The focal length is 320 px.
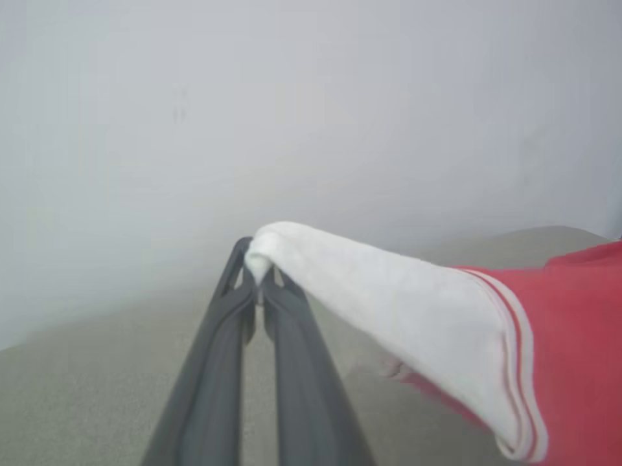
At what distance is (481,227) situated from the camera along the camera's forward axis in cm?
78.7

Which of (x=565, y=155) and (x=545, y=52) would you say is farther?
(x=565, y=155)

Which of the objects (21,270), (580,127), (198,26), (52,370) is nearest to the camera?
(52,370)

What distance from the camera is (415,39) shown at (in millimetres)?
535

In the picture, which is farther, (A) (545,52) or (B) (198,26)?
(A) (545,52)

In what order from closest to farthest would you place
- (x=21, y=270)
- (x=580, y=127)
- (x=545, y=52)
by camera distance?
(x=21, y=270) → (x=545, y=52) → (x=580, y=127)

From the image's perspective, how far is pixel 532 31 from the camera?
589mm

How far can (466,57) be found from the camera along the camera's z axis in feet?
1.892

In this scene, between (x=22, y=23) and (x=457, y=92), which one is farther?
(x=457, y=92)

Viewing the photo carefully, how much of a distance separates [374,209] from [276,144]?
0.252 m

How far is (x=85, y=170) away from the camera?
0.473m

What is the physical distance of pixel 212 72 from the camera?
464mm

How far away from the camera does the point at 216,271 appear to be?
0.635 meters

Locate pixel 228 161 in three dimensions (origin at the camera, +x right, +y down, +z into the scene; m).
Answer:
(-0.143, -0.126, 0.536)

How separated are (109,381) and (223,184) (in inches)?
13.49

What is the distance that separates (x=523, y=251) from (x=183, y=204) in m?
0.606

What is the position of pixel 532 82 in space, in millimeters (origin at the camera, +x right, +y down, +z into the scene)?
(429, -292, 637)

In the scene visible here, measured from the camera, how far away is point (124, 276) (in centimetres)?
58.4

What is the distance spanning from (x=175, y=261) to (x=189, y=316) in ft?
0.623

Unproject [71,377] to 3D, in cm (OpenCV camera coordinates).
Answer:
(-28.5, 17.5, 34.8)

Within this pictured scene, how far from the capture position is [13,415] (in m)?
0.304

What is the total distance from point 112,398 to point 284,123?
0.458 metres

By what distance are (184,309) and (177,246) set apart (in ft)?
0.555
